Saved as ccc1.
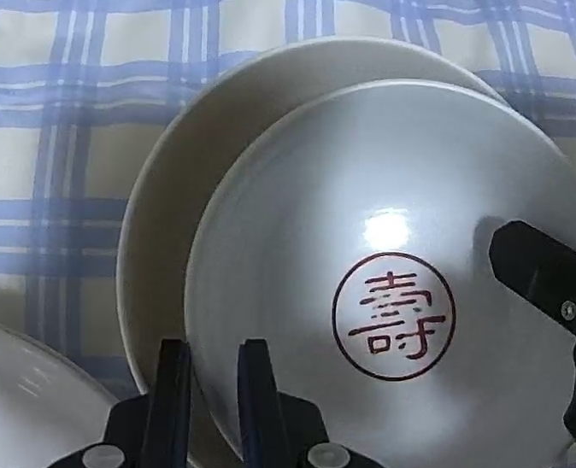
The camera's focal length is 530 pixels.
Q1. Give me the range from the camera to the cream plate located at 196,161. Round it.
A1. 6 inches

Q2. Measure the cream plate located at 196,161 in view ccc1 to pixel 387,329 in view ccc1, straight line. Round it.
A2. 3 inches

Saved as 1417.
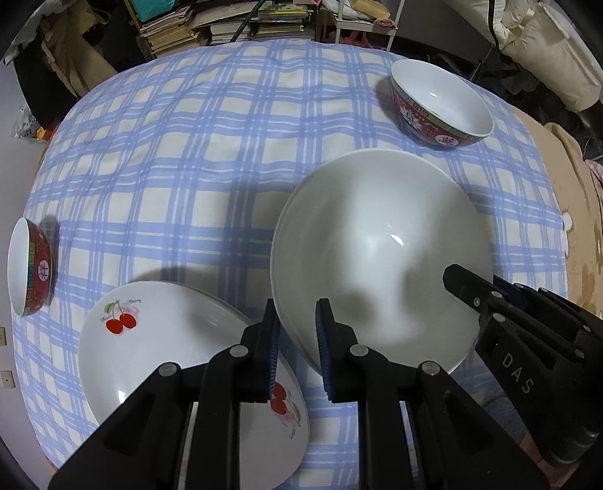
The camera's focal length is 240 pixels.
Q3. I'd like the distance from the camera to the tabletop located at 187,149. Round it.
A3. 7 inches

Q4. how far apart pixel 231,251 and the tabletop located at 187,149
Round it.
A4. 4 inches

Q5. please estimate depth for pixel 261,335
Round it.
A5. 3 inches

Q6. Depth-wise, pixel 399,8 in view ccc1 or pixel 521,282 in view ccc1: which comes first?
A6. Pixel 521,282 in view ccc1

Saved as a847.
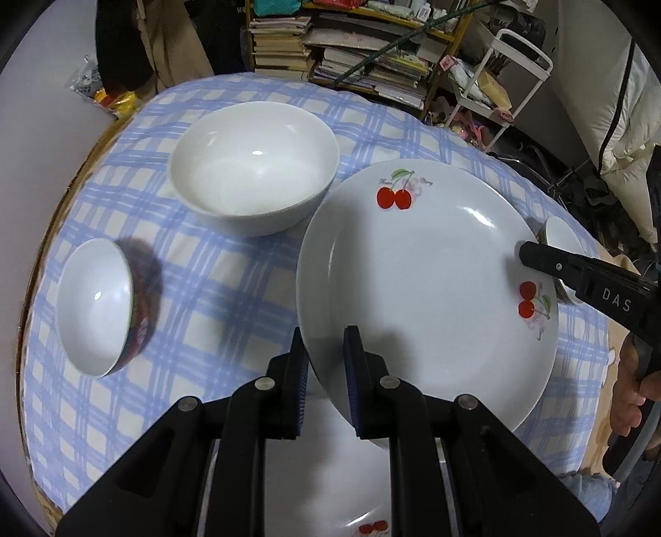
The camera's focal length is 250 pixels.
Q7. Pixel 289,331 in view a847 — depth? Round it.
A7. 8 inches

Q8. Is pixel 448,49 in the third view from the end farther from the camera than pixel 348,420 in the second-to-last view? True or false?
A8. True

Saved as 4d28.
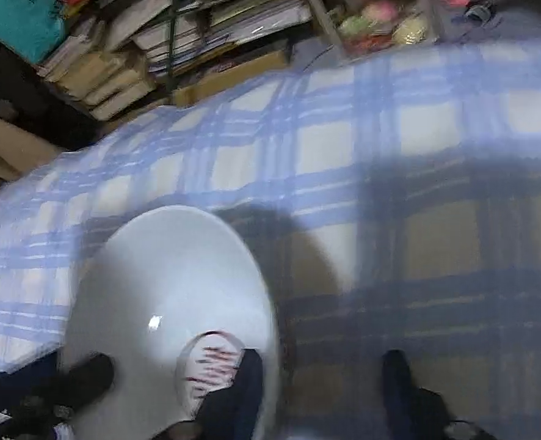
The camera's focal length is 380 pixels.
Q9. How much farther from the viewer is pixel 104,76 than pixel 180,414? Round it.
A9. 29 inches

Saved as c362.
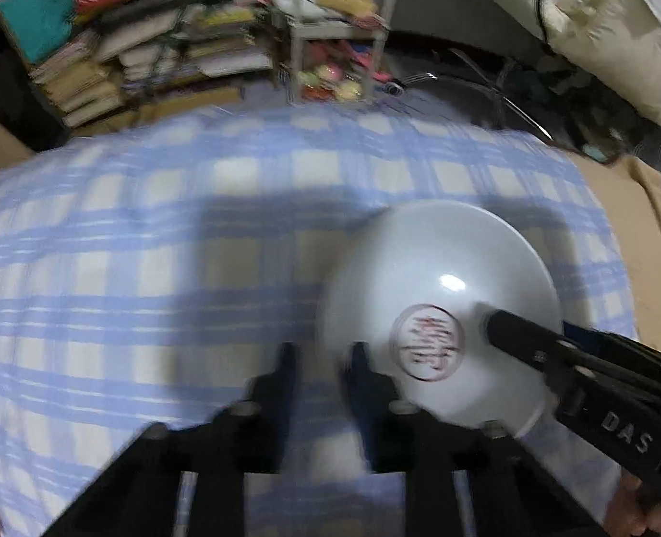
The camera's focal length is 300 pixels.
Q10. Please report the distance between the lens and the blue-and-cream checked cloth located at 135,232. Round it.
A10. 6 inches

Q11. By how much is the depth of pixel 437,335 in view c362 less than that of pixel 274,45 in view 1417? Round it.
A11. 3 inches

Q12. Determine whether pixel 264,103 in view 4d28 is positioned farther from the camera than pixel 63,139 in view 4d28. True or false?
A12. False

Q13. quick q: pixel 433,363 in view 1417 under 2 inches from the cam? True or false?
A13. False

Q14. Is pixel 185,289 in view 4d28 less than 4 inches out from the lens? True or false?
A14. False

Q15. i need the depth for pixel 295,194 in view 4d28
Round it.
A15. 7 inches

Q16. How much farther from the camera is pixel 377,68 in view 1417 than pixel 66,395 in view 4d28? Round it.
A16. 4 inches

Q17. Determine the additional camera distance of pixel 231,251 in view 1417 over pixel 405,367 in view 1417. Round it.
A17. 4 inches

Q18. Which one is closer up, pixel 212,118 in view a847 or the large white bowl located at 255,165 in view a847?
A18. Pixel 212,118 in view a847

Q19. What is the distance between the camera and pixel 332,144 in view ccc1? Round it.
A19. 5 inches

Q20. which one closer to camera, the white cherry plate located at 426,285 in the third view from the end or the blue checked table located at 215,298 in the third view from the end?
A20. The white cherry plate

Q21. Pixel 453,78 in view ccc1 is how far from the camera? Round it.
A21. 6 inches

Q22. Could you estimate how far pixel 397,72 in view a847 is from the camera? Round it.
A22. 27 inches

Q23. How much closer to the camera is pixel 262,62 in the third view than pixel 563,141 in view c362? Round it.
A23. 7 inches

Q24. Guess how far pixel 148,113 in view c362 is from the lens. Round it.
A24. 26 inches

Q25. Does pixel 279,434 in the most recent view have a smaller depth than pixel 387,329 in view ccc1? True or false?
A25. True

